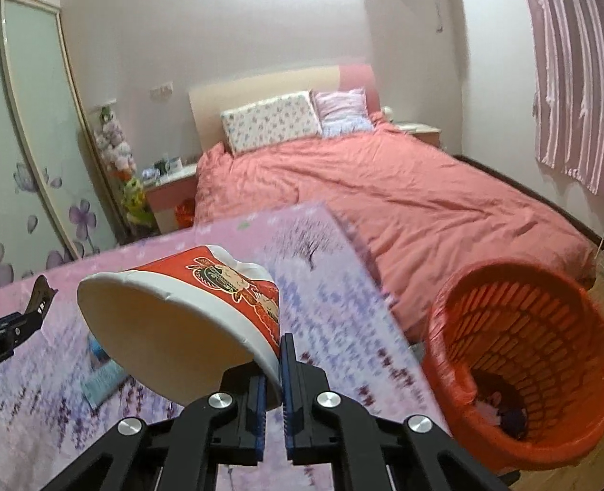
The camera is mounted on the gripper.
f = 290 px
Looking at point (472, 148) and point (148, 288), the camera sits closer to point (148, 288).
Looking through the camera, point (454, 80) is about seven feet away.
In camera coordinates, point (260, 160) has a depth of six feet.
Relative to the camera, point (337, 137) sits at a depth of six feet.
